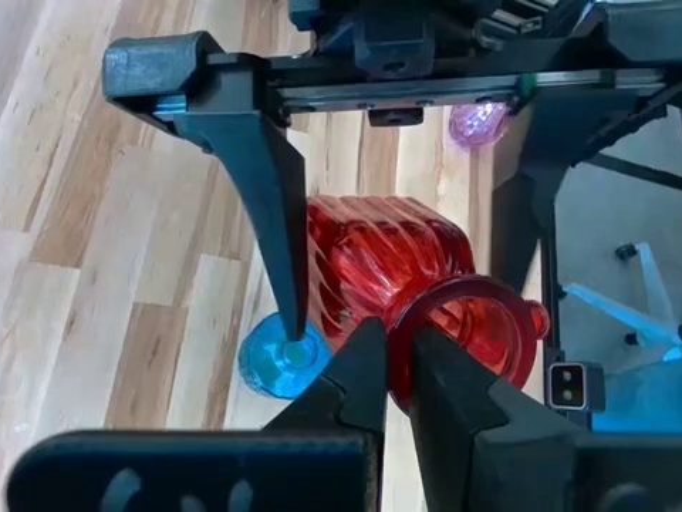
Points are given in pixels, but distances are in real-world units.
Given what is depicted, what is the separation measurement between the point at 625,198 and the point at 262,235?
6.533ft

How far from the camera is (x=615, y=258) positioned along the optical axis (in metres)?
1.659

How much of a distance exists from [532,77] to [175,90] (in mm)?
108

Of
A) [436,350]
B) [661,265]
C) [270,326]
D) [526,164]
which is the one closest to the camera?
[436,350]

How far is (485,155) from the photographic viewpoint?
0.531 metres

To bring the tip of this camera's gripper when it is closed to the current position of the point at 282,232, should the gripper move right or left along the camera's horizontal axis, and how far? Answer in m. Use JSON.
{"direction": "left", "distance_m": 0.033}

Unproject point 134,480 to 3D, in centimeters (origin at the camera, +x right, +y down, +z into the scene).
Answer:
(-1.6, 1.7, 3.6)

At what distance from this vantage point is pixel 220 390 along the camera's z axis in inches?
15.07

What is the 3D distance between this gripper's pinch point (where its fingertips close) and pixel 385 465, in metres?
0.339

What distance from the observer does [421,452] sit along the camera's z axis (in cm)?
8.4

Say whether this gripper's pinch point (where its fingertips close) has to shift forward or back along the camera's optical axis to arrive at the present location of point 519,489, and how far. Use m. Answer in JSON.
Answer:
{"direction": "back", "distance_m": 0.063}

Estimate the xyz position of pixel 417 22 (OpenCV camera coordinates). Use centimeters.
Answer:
(2.2, -6.7, 13.1)

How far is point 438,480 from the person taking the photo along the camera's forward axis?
0.074m

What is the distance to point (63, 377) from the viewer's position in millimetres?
354

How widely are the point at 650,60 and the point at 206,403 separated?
14.36 inches

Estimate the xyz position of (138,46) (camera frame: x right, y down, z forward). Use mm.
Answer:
(-60, -62, 137)

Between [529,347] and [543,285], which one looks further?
[543,285]

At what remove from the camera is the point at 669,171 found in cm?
189.3

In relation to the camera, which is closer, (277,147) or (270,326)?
(277,147)

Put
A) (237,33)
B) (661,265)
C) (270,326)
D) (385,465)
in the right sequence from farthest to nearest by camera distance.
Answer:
1. (661,265)
2. (237,33)
3. (385,465)
4. (270,326)

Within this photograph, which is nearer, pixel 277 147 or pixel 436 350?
pixel 436 350

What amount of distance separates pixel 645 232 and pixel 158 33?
1.884m

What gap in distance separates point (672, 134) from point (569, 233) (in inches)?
34.08

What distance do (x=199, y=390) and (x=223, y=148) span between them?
0.286 metres

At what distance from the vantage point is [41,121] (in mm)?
400

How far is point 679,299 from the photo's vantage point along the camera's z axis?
5.569ft

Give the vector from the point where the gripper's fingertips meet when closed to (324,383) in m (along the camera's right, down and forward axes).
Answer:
(-0.017, 0.000, -0.037)
